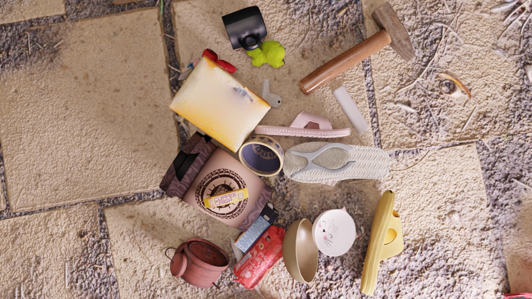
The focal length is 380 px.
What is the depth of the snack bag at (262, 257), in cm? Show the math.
Edges: (284, 228), (236, 281)
Actual span ≈ 17.7 cm
Apparent span = √((284 − 236)² + (281 − 228)²) = 72 px
Depth = focal length × actual span / apparent span = 380 × 17.7 / 72 = 93.4 cm
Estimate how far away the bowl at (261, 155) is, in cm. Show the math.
Edges: (238, 155), (283, 155)
Actual span ≈ 11.4 cm
Apparent span = 283 − 238 = 45 px
Depth = focal length × actual span / apparent span = 380 × 11.4 / 45 = 96.3 cm
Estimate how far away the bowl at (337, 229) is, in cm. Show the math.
Edges: (334, 209), (334, 256)
Actual span ≈ 11.9 cm
Apparent span = 256 − 209 = 47 px
Depth = focal length × actual span / apparent span = 380 × 11.9 / 47 = 96.2 cm
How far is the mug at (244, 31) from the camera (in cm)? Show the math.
Edges: (239, 10), (253, 49)
Actual span ≈ 10.5 cm
Apparent span = √((253 − 239)² + (49 − 10)²) = 41 px
Depth = focal length × actual span / apparent span = 380 × 10.5 / 41 = 97.3 cm
